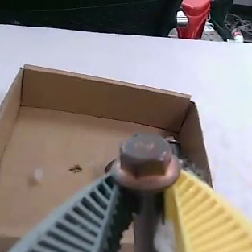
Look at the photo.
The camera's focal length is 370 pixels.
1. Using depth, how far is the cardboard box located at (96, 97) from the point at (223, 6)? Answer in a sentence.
It's about 192.7 centimetres.
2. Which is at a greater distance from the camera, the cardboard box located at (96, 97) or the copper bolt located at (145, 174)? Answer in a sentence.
The cardboard box is farther.
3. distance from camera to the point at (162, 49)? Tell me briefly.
48.4 centimetres or so.
